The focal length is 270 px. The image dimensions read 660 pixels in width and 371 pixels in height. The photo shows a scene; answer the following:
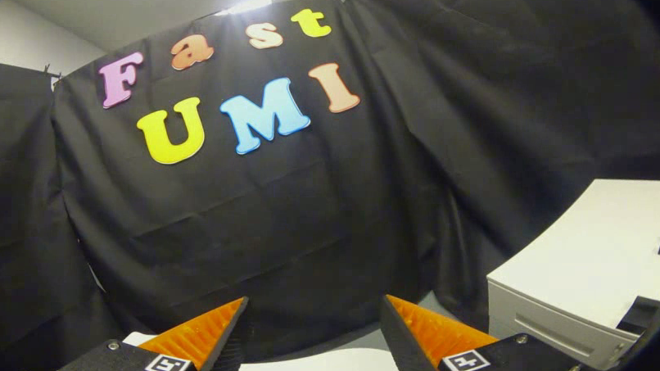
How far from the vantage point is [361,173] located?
119.3cm

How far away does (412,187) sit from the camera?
120.9 cm

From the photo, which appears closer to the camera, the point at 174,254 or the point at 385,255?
the point at 174,254

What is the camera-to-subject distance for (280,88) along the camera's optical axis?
1.192 m

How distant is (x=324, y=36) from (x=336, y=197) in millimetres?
1041

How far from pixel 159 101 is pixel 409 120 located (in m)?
1.187

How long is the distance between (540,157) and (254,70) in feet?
4.254

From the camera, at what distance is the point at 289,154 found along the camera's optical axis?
1.158 meters

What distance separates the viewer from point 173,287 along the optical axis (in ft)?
3.098

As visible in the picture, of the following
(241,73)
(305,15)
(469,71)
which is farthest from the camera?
(305,15)

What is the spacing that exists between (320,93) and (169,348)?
1.290m

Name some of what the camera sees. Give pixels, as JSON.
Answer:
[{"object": "white cabinet", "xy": [592, 268]}]

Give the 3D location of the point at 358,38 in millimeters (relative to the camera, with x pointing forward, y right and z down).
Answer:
(1272, 163, -927)

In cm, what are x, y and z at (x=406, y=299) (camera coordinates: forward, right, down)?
(116.9, 37.9, 63.6)

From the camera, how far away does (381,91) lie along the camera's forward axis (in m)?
1.219

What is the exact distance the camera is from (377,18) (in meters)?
1.182

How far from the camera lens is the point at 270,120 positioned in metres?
1.160

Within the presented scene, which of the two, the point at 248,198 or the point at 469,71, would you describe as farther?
the point at 248,198
